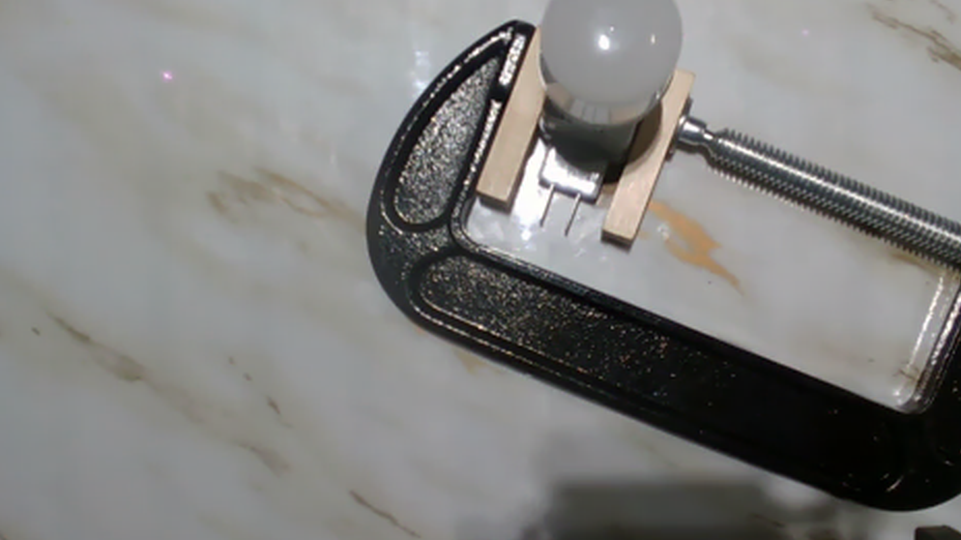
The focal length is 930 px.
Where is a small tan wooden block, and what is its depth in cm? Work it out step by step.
Location: (655, 137)
Edges: (614, 240), (681, 71)
Apparent size = sqrt((681 - 614)^2 + (240 - 71)^2) = 182 px
Actual size ≈ 7.7 cm
Depth = focal length * actual size / apparent size = 930 * 7.7 / 182 = 39.3 cm
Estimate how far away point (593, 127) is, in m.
0.352
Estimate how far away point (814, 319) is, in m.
0.427
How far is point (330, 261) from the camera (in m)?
0.425
